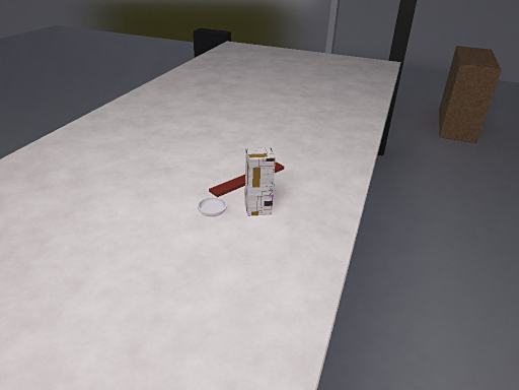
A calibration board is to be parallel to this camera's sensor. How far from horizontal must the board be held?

58°

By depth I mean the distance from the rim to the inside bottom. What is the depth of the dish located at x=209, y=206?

9 mm

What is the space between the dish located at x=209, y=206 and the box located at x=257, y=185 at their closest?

37 mm

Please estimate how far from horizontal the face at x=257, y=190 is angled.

90°

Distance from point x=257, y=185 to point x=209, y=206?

115 mm

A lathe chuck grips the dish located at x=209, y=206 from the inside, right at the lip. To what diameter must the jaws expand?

50 mm

